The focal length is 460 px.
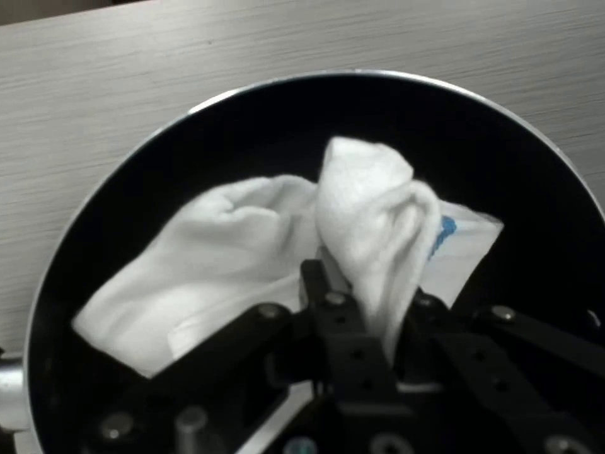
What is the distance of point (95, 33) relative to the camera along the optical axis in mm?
237

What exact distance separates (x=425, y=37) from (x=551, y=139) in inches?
3.97

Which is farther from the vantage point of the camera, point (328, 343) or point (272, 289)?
point (272, 289)

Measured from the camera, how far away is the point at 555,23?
0.898ft

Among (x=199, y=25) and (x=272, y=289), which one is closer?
(x=272, y=289)

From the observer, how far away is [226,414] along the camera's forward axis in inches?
3.80

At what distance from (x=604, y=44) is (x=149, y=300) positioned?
288mm

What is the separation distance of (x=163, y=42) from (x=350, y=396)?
0.221 meters

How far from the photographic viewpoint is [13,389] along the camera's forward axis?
0.171 m

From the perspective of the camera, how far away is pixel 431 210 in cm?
14.9

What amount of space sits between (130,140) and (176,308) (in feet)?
0.400

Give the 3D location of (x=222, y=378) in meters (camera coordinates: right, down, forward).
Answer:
(-0.016, 0.031, 0.094)

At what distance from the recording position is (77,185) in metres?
0.257

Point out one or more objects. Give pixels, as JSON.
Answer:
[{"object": "two-handled black pot", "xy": [548, 208]}]

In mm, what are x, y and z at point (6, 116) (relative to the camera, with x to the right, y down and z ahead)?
(-162, -61, 241)

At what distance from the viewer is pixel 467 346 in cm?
10.5

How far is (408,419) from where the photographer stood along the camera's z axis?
0.258ft

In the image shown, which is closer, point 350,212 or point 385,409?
point 385,409
